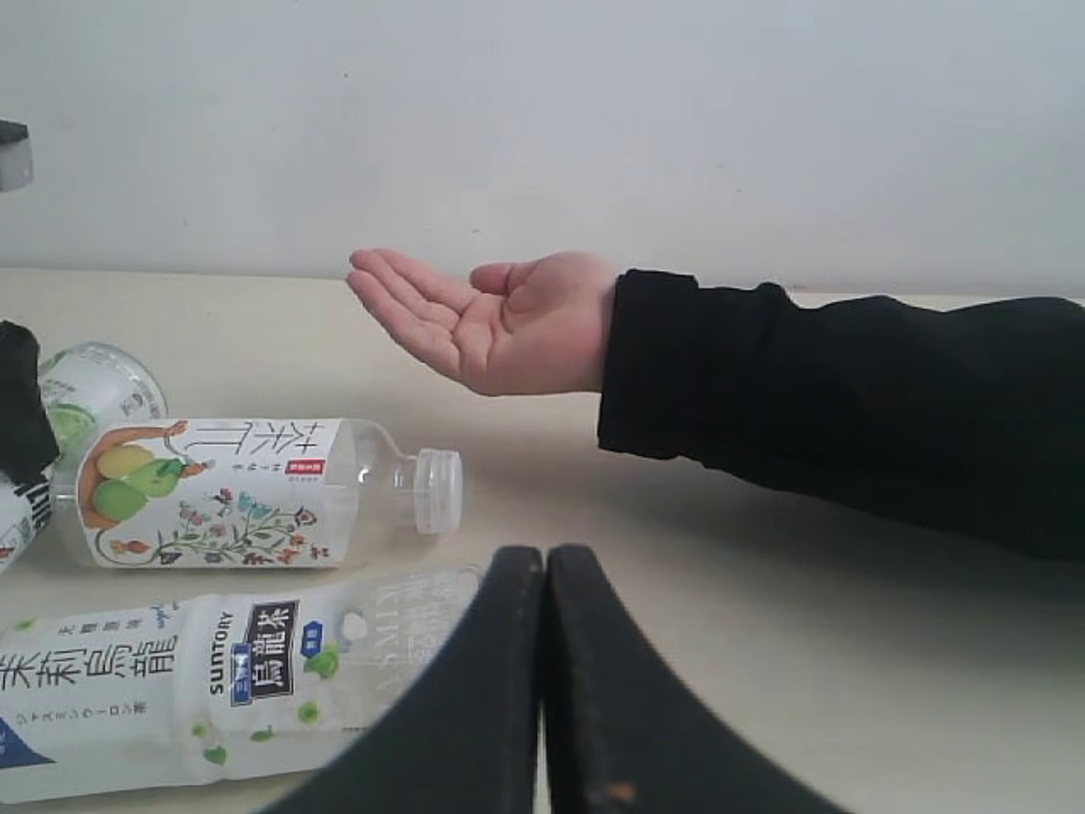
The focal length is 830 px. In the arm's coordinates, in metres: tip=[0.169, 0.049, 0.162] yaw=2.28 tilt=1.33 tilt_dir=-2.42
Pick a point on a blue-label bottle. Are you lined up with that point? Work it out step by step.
Blue-label bottle: at (168, 685)
Spot straight below the gripper: below the picture
Error right in the picture ≈ -0.124 m
Error up in the picture ≈ 0.089 m
Picture right, in the arm's axes = (cos(yaw), sin(yaw)) = (cos(2.28), sin(2.28)) = (-0.651, 0.759)
Picture up, in the arm's axes = (-sin(yaw), cos(yaw)) = (-0.759, -0.651)
Move = error right × picture right + error up × picture up = -0.124 × (-0.651, 0.759) + 0.089 × (-0.759, -0.651) = (0.013, -0.152) m
Goal = tip + move = (0.169, 0.049) + (0.013, -0.152) = (0.182, -0.103) m
Distance to move = √(0.013² + (-0.152)²) = 0.153 m
Lined up (within 0.02 m)? 0.153 ≥ 0.02, so no
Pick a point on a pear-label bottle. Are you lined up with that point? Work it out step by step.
Pear-label bottle: at (221, 492)
Spot straight below the gripper: below the picture
Error right in the picture ≈ -0.143 m
Error up in the picture ≈ 0.197 m
Picture right, in the arm's axes = (cos(yaw), sin(yaw)) = (cos(2.28), sin(2.28)) = (-0.651, 0.759)
Picture up, in the arm's axes = (-sin(yaw), cos(yaw)) = (-0.759, -0.651)
Move = error right × picture right + error up × picture up = -0.143 × (-0.651, 0.759) + 0.197 × (-0.759, -0.651) = (-0.056, -0.237) m
Goal = tip + move = (0.169, 0.049) + (-0.056, -0.237) = (0.113, -0.188) m
Distance to move = √((-0.056)² + (-0.237)²) = 0.244 m
Lined up (within 0.02 m)? 0.244 ≥ 0.02, so no
